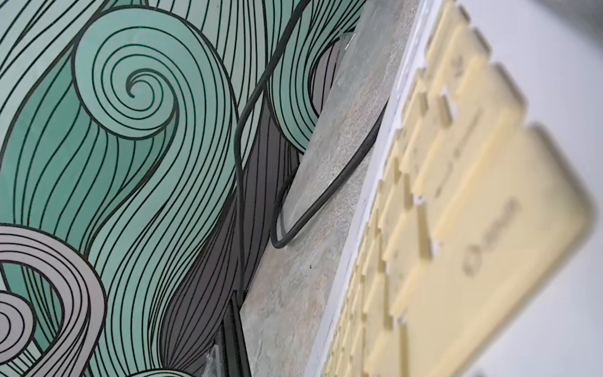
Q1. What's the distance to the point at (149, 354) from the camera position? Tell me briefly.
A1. Around 49.9 centimeters.

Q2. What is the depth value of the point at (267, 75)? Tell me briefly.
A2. 46.5 centimeters.

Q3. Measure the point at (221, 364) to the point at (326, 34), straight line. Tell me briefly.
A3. Just about 38.2 centimeters.

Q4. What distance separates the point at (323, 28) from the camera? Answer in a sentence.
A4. It's 47.3 centimeters away.

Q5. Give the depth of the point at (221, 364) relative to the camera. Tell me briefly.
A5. About 41.8 centimeters.

